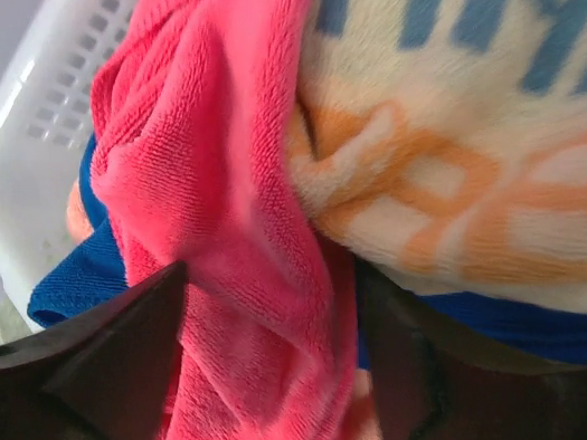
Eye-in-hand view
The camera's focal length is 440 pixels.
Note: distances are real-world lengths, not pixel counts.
Between pixel (229, 246) and pixel (472, 294), the distance is 7.8 centimeters.
A straight line from pixel (371, 210) to pixel (321, 287) would be 2.8 centimeters long.
From where the picture was taken, pixel (29, 315) is about 17.3 centimeters away.
Looking through the camera, pixel (321, 287) is about 12.6 centimeters away.
Pixel (472, 294) and pixel (371, 210) differ in depth, and the closer of them is pixel (371, 210).
